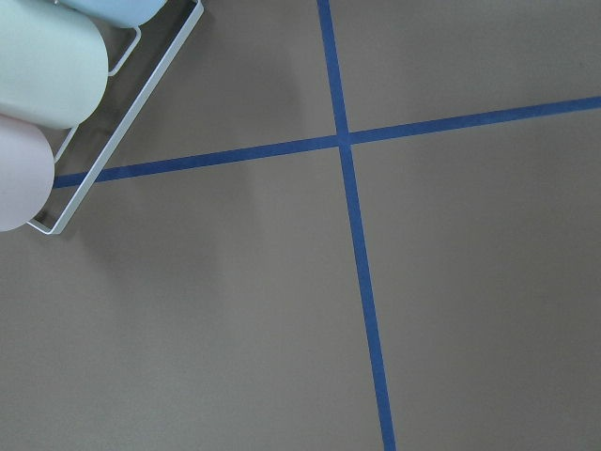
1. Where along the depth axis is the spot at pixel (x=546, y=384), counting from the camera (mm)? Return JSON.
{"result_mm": 360}
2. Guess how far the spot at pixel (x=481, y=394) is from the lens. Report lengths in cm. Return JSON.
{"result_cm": 36.0}
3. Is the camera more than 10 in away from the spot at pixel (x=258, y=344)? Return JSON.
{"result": true}
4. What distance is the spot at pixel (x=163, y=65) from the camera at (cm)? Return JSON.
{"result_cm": 35.5}
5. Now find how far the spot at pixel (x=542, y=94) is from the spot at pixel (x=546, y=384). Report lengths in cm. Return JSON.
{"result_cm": 24.1}
